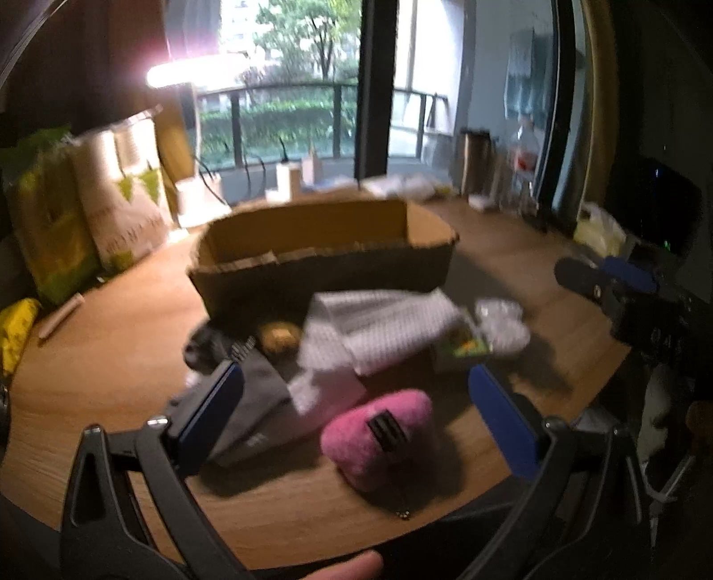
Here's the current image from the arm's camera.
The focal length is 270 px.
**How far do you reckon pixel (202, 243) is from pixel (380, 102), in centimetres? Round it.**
56 centimetres

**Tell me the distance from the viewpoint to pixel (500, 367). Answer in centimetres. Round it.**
21 centimetres

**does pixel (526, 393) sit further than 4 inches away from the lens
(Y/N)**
Y

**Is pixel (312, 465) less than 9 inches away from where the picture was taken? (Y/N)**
Y

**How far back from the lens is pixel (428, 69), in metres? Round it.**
1.76 metres

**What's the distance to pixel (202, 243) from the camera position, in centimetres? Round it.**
25 centimetres

